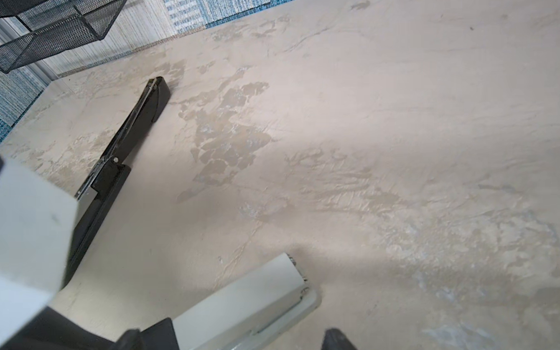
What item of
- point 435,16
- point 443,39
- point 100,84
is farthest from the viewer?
point 100,84

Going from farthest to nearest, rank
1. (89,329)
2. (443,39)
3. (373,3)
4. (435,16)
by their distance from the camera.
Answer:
(373,3) > (435,16) > (443,39) > (89,329)

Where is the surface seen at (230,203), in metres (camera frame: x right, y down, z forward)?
(-0.048, 0.025, 0.258)

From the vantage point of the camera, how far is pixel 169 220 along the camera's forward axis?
0.27 meters

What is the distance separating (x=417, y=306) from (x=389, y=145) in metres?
0.12

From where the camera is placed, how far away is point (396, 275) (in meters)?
0.19

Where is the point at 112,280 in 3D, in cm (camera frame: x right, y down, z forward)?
(-16.0, 9.5, 24.3)

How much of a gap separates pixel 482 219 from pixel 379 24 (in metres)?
0.23

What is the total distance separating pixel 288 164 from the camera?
0.27 meters

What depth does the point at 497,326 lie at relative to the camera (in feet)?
0.54

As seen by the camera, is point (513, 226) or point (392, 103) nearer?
point (513, 226)

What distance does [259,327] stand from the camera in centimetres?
17.5

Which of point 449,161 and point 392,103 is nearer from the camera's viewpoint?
point 449,161

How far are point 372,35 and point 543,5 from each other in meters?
0.13

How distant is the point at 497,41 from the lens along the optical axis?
280mm

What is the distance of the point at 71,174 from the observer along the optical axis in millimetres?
373

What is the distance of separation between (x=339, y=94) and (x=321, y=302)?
0.19 metres

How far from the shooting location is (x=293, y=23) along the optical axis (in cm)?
40.8

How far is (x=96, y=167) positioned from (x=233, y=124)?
0.18 m

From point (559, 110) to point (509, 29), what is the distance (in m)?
0.10

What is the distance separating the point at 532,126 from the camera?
22.6 centimetres

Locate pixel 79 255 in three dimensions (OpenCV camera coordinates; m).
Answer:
(-0.216, 0.081, 0.268)

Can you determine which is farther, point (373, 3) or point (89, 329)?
point (373, 3)
